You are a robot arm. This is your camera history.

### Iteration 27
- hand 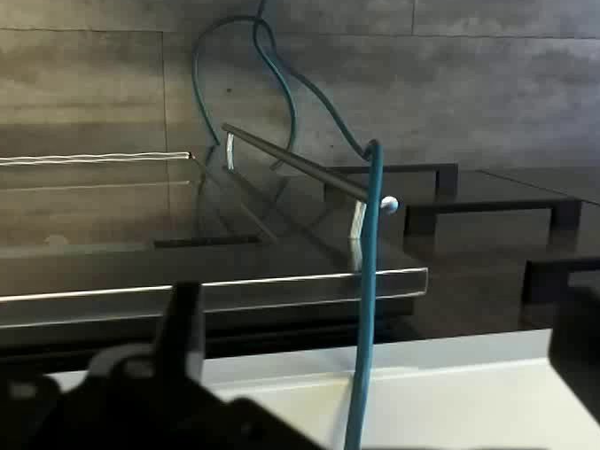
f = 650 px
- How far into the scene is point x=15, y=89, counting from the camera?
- 81.7 centimeters.
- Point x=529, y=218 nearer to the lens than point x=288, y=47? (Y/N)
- Y.
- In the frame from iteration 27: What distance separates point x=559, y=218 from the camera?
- 66.1 centimeters.

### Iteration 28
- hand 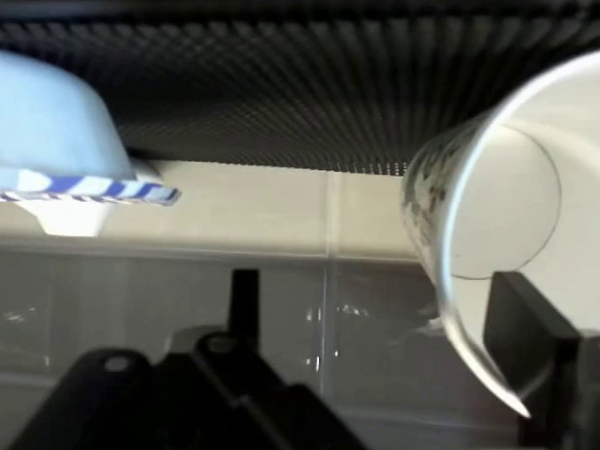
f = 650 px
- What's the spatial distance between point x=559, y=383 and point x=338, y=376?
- 34.3 centimeters.
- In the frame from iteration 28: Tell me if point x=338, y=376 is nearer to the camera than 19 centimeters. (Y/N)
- N.

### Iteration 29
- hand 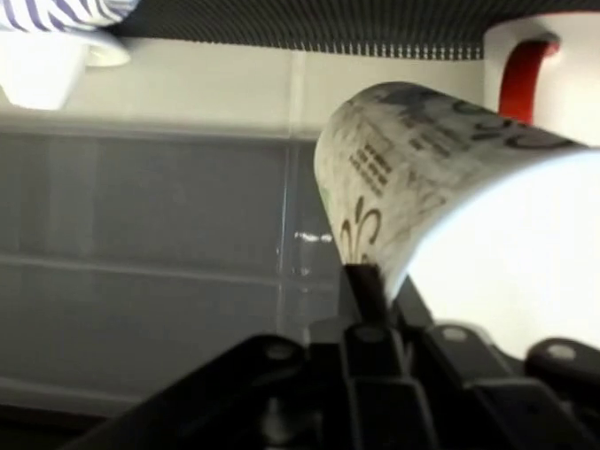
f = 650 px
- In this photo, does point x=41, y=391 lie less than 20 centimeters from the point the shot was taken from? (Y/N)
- N.
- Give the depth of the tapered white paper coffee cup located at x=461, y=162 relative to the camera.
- 16.3 centimeters.
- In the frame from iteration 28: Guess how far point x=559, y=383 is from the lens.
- 13.3 centimeters.
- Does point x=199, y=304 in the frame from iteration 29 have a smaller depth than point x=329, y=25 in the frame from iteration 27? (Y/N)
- Y.
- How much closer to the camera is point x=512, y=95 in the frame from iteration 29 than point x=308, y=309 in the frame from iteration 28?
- 11.1 centimeters.
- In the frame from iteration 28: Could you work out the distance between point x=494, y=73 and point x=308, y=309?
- 30.6 centimeters.
